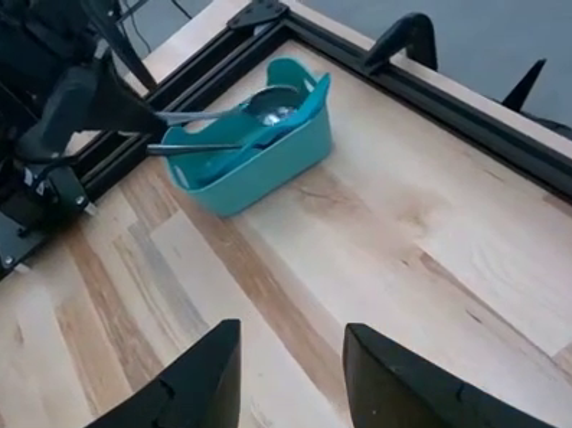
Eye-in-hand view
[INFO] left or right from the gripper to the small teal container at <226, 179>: left
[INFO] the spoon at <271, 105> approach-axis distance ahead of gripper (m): 0.397
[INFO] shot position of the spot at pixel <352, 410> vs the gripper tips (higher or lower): lower
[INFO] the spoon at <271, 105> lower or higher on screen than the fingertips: higher
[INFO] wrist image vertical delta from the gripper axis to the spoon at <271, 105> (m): up by 0.037
